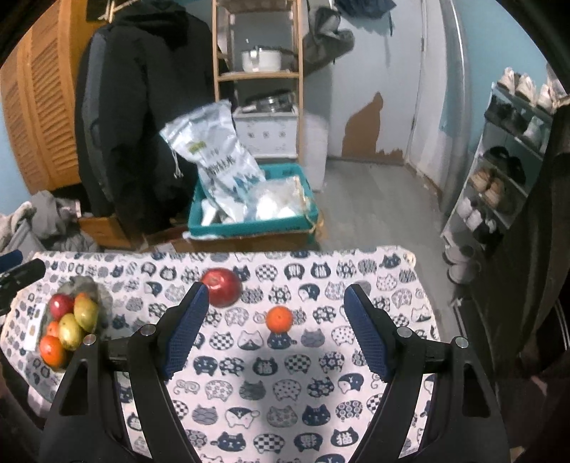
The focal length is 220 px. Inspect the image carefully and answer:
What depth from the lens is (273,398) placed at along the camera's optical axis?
0.254 metres

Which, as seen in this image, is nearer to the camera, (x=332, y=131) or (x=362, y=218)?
(x=362, y=218)

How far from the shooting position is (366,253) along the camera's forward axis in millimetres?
422

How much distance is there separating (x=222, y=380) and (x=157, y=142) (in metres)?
0.643

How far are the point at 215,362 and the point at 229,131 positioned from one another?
23.23 inches

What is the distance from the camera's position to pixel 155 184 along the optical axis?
0.664 meters

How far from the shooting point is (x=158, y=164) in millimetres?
626

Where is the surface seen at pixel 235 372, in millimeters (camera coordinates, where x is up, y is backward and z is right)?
(-222, -288, -62)

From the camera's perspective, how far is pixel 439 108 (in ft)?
3.445

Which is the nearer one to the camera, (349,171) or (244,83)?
(244,83)

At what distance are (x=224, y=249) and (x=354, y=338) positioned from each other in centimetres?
41.5

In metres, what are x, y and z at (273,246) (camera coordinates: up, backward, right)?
(-0.046, -0.618, -0.007)

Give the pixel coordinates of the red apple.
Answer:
[222,287]

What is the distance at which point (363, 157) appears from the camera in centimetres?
158.6

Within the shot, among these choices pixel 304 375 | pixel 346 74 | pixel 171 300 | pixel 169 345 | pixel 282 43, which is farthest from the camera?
pixel 346 74

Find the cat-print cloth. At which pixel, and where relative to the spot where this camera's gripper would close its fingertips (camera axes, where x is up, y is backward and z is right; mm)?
[285, 392], offset (-204, -132, 14)

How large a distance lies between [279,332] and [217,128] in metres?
0.552

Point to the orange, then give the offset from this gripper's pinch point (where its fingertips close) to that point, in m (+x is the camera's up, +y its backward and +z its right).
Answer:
(279, 319), offset (-0.101, -0.192, 0.005)

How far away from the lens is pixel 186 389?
25.5cm

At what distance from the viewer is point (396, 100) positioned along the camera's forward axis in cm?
123.5
